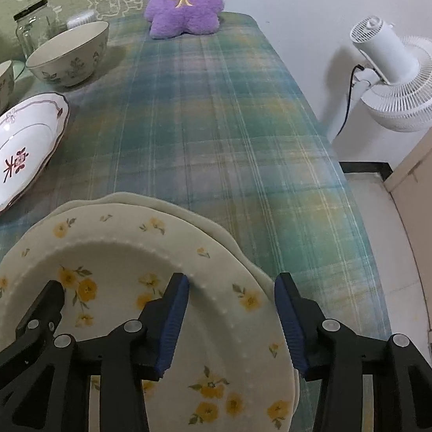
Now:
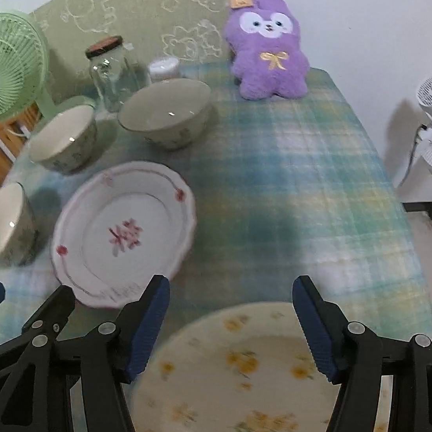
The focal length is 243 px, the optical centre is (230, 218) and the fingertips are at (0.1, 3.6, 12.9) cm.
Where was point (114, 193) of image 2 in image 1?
[15, 129]
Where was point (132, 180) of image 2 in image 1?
[29, 113]
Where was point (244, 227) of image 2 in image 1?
[118, 136]
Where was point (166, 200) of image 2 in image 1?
[51, 123]
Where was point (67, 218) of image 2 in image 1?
out of view
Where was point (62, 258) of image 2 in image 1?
out of view
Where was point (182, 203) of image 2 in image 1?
[59, 119]
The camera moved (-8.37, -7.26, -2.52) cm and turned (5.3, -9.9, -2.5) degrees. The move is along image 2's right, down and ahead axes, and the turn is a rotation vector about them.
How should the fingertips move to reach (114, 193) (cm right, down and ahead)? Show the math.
Match in image 1: (15, 129)
Lens distortion: too large to triangulate
Estimated depth ≈ 27.8 cm
Right of the camera ≈ -14.4 cm
Down from the camera ≈ -3.2 cm
Offset = (right, down, depth) − fingertips = (-14.4, -3.2, 27.8) − (0.1, 3.6, 12.9) = (-14.5, -6.8, 14.9) cm
Between the fingers? no
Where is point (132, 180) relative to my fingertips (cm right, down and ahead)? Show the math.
Match in image 1: (29, 113)
Lens distortion: too large to triangulate
Estimated depth ≈ 27.7 cm
Right of the camera ≈ -11.9 cm
Down from the camera ≈ -4.6 cm
Offset = (right, down, depth) − fingertips = (-11.9, -4.6, 27.7) − (0.1, 3.6, 12.9) = (-12.0, -8.2, 14.8) cm
Between the fingers? no
